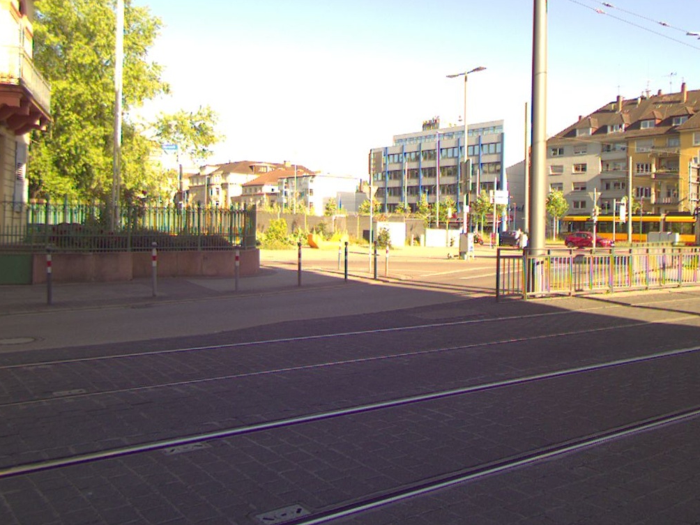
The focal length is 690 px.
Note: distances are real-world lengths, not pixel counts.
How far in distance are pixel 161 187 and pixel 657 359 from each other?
5605cm

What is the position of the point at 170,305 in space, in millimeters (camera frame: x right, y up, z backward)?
(-3044, -686, -11619)

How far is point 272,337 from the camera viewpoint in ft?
26.6

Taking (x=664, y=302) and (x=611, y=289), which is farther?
(x=611, y=289)

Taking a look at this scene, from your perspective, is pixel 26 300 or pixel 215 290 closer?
pixel 26 300

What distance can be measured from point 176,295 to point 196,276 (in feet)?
10.4

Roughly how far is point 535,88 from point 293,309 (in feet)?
21.8

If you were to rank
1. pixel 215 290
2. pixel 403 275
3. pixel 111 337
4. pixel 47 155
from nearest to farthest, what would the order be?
pixel 111 337
pixel 215 290
pixel 403 275
pixel 47 155

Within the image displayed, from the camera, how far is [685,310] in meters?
11.5

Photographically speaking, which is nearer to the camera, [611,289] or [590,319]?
[590,319]

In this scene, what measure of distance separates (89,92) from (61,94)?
7.06 ft

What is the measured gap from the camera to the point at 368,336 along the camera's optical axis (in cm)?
833

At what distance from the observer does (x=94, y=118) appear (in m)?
54.8

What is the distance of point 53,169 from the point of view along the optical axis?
53.8m

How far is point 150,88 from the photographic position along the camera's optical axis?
52.0 m

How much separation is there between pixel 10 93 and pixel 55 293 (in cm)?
619

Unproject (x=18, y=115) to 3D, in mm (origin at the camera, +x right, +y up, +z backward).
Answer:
(-9351, 3991, -18976)

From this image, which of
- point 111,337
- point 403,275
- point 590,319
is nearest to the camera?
point 111,337

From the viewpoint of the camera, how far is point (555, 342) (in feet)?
26.4

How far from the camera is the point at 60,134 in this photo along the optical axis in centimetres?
5072

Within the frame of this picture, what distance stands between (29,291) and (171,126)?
161 feet

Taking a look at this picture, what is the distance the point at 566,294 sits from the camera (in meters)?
13.3

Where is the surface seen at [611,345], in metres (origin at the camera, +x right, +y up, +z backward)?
(2.98, -0.91, -7.98)
